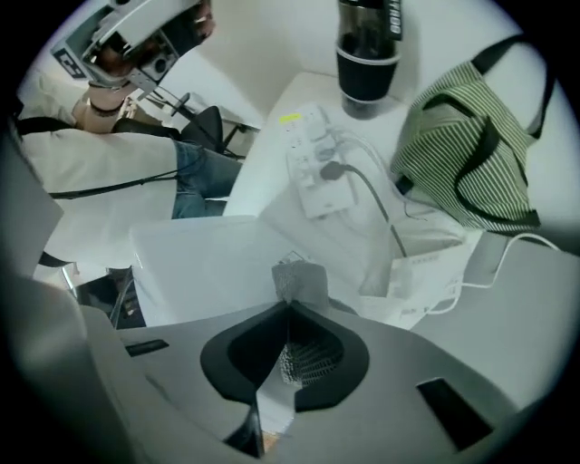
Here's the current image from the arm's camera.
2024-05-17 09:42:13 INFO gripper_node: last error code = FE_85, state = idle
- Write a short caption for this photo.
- Gripper above a cluttered white table
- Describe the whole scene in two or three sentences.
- A wide-angle view looks past a grey and black gripper towards a white table holding a power strip with plugs, a dark bottle or tumbler and a striped bag with dark handles. A white container with a cable near it sits beside the bag. On the left, a person in a light top and jeans holds up a grey and black device.
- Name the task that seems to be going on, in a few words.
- Possibly handling something grey and textured
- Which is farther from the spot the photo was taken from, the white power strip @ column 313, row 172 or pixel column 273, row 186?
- pixel column 273, row 186
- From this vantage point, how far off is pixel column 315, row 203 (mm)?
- 243mm
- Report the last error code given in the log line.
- The last error code is FE_85.
